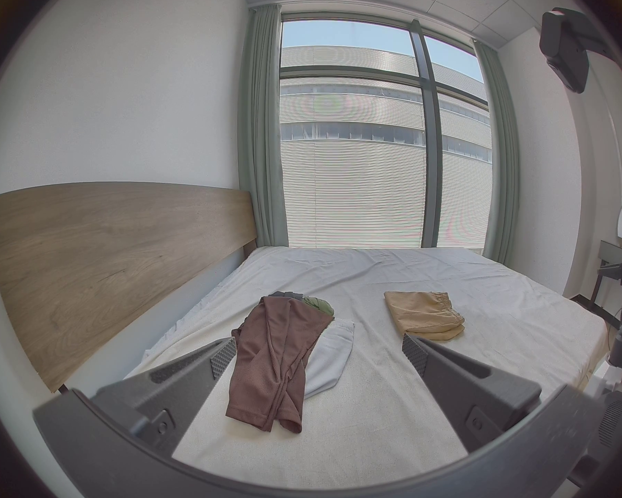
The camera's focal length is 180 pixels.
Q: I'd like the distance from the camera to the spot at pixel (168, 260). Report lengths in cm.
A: 53.7 cm
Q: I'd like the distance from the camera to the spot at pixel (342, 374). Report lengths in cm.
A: 37.4 cm
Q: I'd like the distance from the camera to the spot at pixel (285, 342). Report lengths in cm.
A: 42.6 cm
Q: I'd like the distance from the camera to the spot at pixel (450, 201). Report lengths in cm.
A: 138.5 cm
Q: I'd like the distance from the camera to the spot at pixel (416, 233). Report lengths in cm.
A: 157.2 cm
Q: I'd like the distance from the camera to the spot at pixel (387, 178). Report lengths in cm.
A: 145.4 cm
